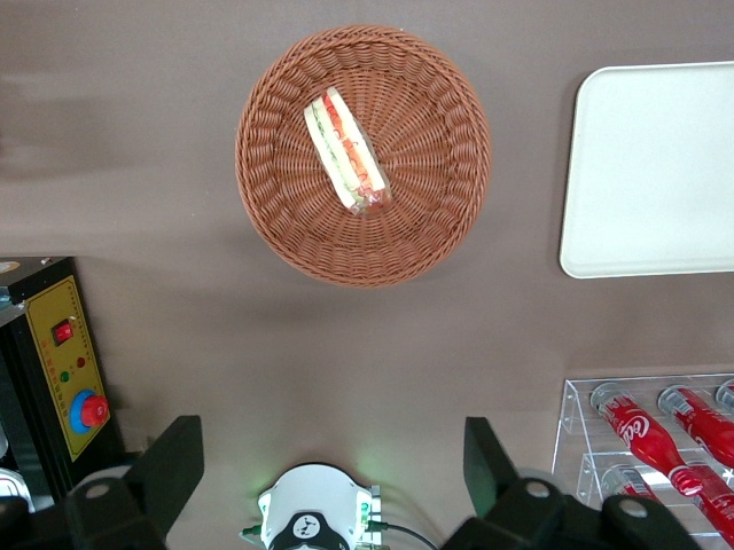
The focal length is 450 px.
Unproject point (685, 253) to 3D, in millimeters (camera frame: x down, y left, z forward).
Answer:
(-38, -436, 612)

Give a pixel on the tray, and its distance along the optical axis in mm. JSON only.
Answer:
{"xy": [654, 172], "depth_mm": 572}

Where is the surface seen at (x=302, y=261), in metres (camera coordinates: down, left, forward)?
(-0.024, 0.084, 0.551)

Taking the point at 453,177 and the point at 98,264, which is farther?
the point at 98,264

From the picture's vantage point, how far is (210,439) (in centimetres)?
70.7

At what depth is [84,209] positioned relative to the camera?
0.576 metres

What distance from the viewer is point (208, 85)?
527 millimetres

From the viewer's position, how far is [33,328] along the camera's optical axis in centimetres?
52.0

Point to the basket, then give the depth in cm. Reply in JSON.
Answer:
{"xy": [271, 206], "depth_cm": 54.7}

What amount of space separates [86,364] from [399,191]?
49.2 centimetres

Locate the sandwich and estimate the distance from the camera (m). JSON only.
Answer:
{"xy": [346, 151], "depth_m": 0.466}

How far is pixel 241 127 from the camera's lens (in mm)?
492

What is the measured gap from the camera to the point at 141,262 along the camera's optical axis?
1.978 feet

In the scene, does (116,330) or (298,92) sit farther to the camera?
(116,330)

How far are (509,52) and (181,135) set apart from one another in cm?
40.8

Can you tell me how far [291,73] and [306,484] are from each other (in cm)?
57.2

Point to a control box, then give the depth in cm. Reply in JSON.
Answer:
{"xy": [64, 367], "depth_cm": 57.2}

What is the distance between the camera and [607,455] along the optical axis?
28.61 inches

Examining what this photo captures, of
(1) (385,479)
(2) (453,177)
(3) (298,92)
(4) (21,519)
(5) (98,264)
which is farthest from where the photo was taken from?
(1) (385,479)

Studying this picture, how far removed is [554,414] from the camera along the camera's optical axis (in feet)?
2.299

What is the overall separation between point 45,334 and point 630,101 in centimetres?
77.0
